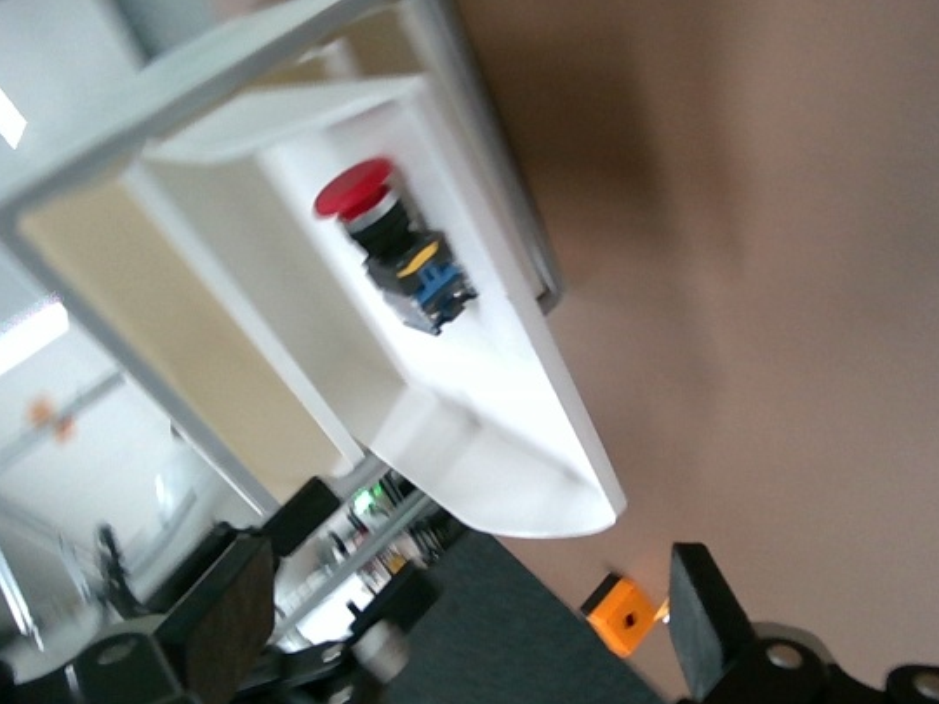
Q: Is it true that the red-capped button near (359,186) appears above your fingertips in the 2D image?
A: Yes.
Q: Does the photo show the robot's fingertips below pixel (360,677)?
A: No.
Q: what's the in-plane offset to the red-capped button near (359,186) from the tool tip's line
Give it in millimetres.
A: 54 mm left and 108 mm up should do it.
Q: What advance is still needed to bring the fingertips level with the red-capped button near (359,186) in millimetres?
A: Still 125 mm.
